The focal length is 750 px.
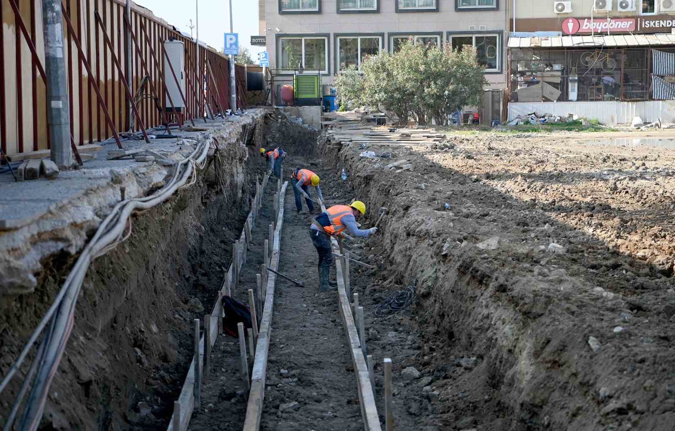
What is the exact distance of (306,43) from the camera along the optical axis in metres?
40.2

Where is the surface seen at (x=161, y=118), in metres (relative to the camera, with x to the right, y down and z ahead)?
(-4.16, -2.29, 17.66)

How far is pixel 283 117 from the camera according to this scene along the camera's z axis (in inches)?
1337

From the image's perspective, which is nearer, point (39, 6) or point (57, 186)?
point (57, 186)

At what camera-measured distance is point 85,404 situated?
17.9 feet

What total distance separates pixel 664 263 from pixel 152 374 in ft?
17.2

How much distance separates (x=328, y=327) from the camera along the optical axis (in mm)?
9914

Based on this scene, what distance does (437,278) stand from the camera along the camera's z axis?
911 cm

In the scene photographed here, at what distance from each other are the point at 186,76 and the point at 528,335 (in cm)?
1534

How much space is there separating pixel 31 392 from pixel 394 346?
5384 millimetres

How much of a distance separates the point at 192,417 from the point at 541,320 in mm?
3320

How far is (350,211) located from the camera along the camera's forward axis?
11.4 meters

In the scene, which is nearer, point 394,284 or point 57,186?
point 57,186

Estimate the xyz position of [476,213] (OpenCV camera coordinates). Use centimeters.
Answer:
(205, -3, 1102)

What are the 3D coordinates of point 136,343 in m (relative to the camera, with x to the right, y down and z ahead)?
(-1.96, 1.25, 7.29)

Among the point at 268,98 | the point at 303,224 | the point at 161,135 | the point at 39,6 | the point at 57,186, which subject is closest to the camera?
the point at 57,186

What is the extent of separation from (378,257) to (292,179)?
558cm

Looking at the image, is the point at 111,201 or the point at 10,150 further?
the point at 10,150

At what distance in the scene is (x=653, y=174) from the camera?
1409 cm

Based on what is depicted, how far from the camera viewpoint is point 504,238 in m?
8.94

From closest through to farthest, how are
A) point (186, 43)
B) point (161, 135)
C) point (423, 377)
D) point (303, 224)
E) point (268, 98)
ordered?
1. point (423, 377)
2. point (161, 135)
3. point (303, 224)
4. point (186, 43)
5. point (268, 98)

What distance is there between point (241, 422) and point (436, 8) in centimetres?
3488

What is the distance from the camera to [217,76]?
2750 cm
